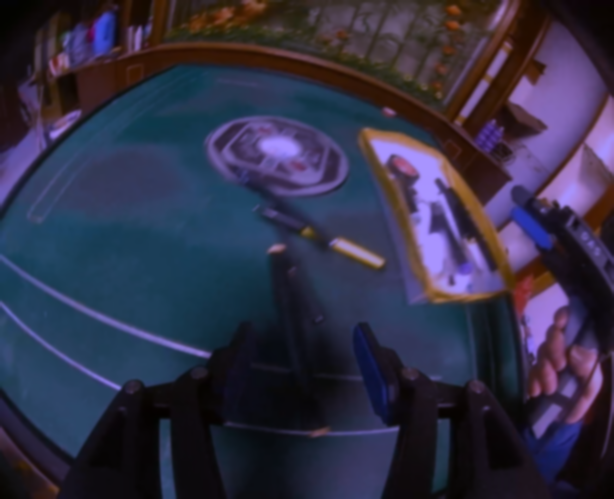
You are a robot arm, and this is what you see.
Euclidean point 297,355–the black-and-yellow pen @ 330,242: 109 mm
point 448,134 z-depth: 1059 mm
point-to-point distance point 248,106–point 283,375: 409 mm
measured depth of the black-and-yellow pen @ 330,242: 221 mm
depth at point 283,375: 153 mm
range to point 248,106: 338 mm
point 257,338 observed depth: 162 mm
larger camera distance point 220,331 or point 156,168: point 156,168
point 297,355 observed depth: 163 mm
